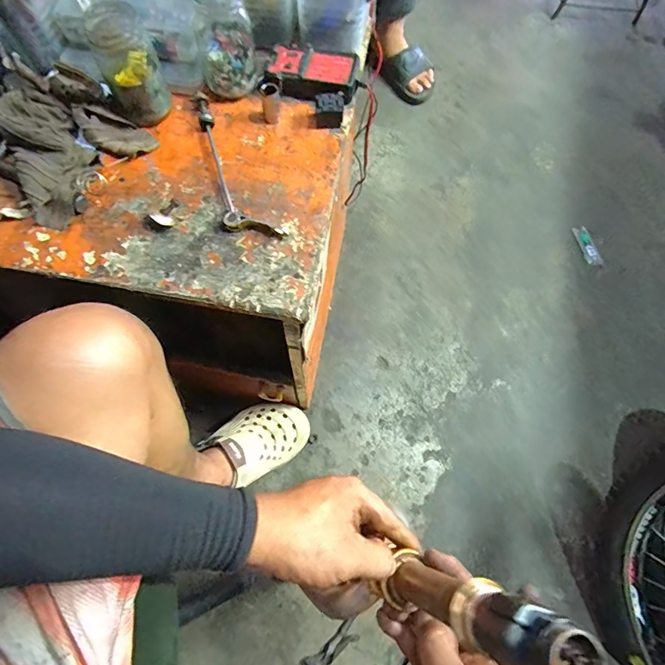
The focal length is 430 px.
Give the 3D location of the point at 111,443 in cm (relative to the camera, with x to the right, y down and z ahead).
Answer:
(-18.4, 9.2, 35.7)

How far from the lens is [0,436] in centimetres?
28.1

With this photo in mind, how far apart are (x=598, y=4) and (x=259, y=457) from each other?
1617 millimetres

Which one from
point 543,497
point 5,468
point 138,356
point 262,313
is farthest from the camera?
point 543,497

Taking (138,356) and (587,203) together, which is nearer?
(138,356)

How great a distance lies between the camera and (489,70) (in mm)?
1247

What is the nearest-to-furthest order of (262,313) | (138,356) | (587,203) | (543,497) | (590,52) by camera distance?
(138,356) → (262,313) → (543,497) → (587,203) → (590,52)

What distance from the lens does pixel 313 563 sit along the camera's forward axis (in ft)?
1.01

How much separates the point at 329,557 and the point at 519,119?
124.1 centimetres

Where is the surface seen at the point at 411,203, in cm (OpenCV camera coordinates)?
(19.4, -32.0, 106.4)

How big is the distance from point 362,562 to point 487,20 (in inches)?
62.68

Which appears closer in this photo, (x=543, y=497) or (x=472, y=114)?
(x=543, y=497)

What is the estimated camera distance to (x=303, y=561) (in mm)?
309

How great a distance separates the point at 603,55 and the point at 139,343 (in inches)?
59.43

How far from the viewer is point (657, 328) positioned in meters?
0.96

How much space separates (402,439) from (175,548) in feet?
2.00

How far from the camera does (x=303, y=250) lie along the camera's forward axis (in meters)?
0.45

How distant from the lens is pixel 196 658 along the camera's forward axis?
28.09 inches

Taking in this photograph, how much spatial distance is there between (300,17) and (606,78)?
1120mm

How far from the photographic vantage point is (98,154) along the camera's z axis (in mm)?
469

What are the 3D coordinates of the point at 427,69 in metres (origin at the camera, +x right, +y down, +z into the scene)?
(0.258, -0.713, 1.158)

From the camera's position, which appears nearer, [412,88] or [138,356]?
[138,356]

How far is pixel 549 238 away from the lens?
1029mm
